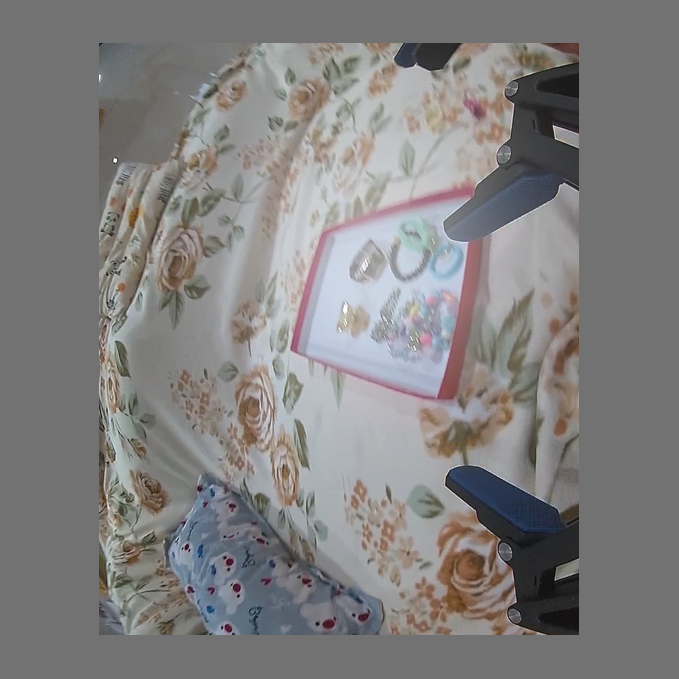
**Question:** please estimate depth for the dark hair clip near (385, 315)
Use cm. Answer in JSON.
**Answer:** {"answer_cm": 32.0}

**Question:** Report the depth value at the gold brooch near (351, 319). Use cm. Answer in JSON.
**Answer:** {"answer_cm": 34.1}

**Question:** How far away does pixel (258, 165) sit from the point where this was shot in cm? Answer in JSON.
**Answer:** {"answer_cm": 59.3}

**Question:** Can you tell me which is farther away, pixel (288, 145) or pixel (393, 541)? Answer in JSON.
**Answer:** {"answer": "pixel (288, 145)"}

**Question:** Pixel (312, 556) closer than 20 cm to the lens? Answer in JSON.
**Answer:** {"answer": false}

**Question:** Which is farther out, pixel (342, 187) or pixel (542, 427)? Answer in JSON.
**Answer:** {"answer": "pixel (342, 187)"}

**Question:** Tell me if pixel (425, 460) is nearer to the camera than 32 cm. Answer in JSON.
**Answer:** {"answer": true}

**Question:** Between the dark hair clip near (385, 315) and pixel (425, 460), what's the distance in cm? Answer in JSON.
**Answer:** {"answer_cm": 17.1}

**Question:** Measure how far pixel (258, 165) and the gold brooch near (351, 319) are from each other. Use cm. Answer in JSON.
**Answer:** {"answer_cm": 55.3}

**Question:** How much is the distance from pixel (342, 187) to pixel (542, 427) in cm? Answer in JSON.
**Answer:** {"answer_cm": 48.2}

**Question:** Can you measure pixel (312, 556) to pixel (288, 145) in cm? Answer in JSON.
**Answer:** {"answer_cm": 96.8}

